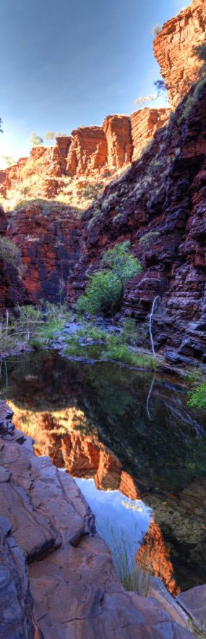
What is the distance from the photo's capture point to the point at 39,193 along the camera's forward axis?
46501 millimetres

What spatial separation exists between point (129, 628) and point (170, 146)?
75.6 feet

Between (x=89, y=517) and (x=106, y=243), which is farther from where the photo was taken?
(x=106, y=243)

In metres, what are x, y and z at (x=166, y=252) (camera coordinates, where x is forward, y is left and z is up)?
(17.51, -3.77, 3.92)

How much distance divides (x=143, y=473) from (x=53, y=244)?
124 feet

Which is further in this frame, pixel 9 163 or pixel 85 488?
pixel 9 163

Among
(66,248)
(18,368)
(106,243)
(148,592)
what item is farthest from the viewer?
(66,248)

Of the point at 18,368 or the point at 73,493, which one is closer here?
the point at 73,493

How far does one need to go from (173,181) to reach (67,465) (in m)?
17.7

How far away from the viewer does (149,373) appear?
13.0m

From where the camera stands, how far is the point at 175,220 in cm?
1750

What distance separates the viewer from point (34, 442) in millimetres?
6456

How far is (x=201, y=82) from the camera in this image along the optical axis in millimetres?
15247

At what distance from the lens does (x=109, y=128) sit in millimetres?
49478

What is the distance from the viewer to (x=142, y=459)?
6132mm

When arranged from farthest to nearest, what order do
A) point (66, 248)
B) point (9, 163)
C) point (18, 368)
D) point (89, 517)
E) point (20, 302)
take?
point (9, 163), point (66, 248), point (20, 302), point (18, 368), point (89, 517)

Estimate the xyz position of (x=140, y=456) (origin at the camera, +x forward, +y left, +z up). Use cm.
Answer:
(622, -82, -299)

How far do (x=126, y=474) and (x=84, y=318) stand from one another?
21.1 meters

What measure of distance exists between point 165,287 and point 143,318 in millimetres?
2362

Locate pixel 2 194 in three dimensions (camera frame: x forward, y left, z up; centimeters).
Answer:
(5182, 1768, 2191)

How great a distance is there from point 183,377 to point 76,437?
591cm

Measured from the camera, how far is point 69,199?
45.6 meters

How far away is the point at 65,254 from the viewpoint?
40460mm
